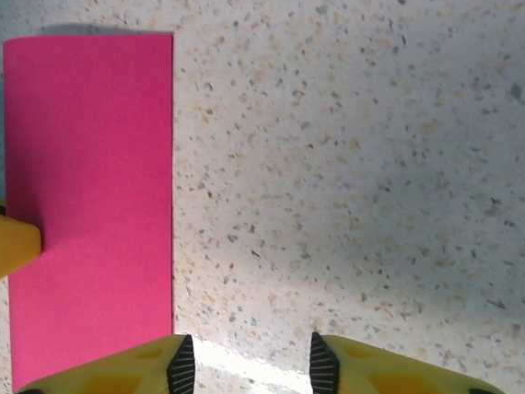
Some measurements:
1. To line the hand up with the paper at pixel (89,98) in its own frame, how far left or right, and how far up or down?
The alignment correction needed for the paper at pixel (89,98) in the end effector's frame is 3.1 in left and 1.9 in up.
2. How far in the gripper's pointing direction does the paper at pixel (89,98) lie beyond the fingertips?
The remaining forward travel before the fingers are even with the paper at pixel (89,98) is 4.4 in.
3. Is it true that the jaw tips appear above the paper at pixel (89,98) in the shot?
No.
